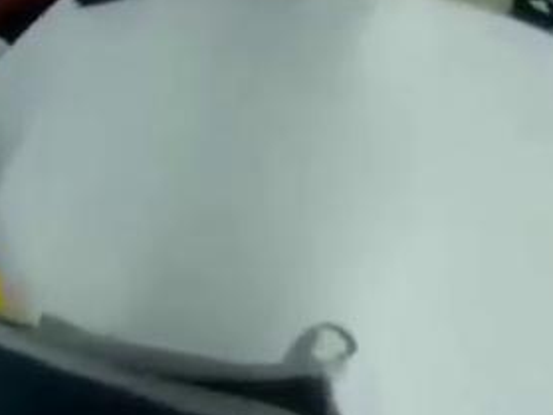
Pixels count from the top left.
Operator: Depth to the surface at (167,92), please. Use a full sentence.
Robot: From the viewpoint of this photo, the surface at (167,92) is 33 cm away.
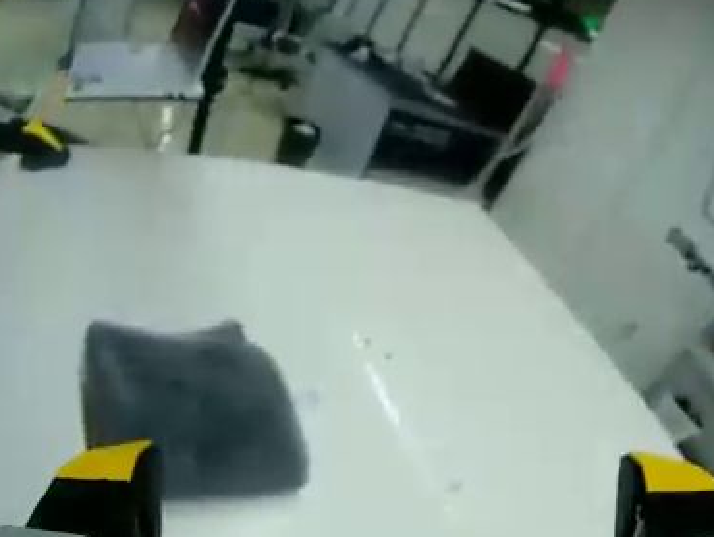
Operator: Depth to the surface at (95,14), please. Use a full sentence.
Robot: From the viewpoint of this photo, the surface at (95,14) is 280 cm away.
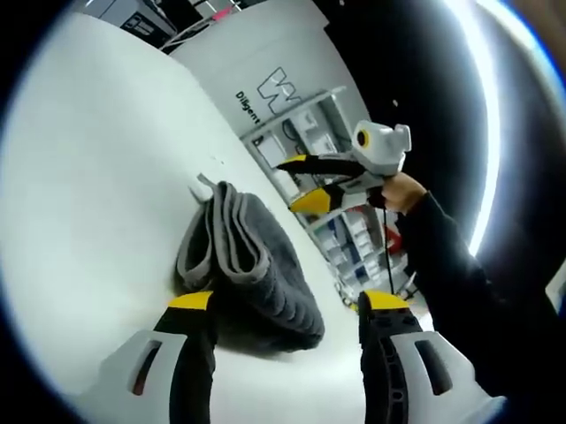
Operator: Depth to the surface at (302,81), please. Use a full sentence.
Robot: From the viewpoint of this photo, the surface at (302,81) is 222 cm away.
